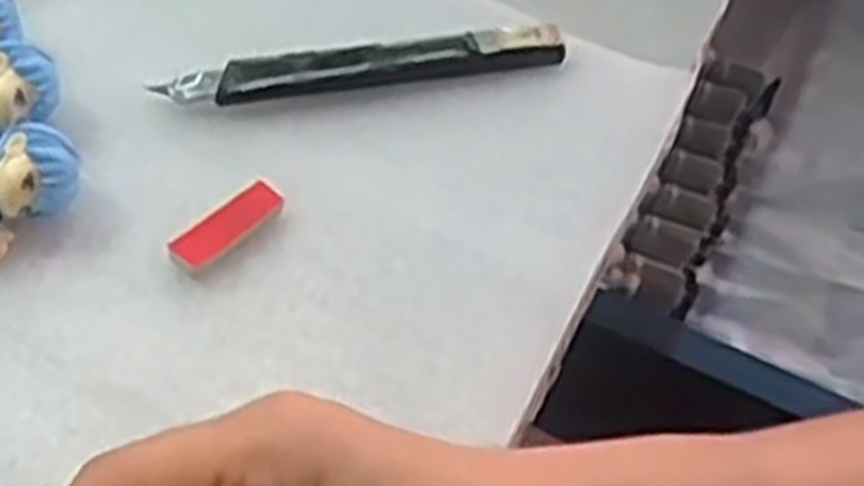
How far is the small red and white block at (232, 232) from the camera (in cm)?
36.7
